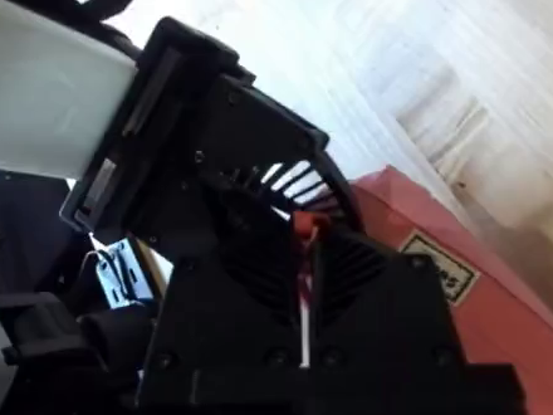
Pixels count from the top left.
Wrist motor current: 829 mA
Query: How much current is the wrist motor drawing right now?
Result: The wrist motor is drawing 829 mA.
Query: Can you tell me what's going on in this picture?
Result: A black gripper with ribbed fingers is seen up close over a pale wood-like surface, next to a reddish-pink item with a small lettered label.
Query: Hey, which is nearer the camera, the point near (522, 345) or the spot at (273, 276)? Answer in a sentence.
Result: Pretty sure it's the spot at (273, 276).
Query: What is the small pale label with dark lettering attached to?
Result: The reddish-pink item
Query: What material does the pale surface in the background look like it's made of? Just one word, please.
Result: Wood
Query: How far is the spot at (244, 107) to the point near (522, 345)? Tell me briefly.
Result: About 159mm.
